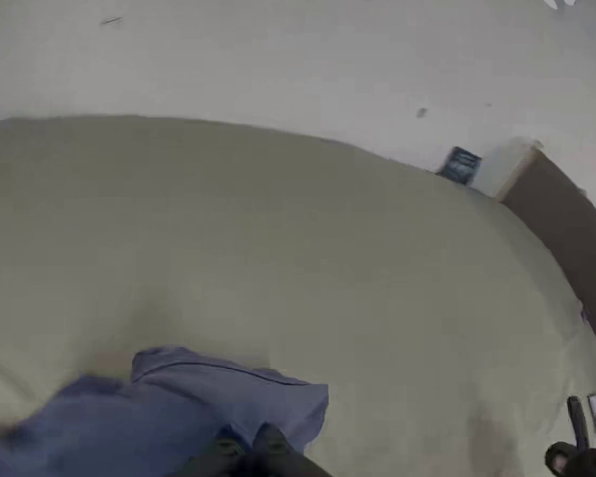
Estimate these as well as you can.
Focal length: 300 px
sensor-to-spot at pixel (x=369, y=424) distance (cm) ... 30
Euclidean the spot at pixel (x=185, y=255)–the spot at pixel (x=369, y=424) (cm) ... 32
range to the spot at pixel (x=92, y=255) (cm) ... 35
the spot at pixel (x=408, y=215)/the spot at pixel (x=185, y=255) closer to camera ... spot at pixel (x=185, y=255)
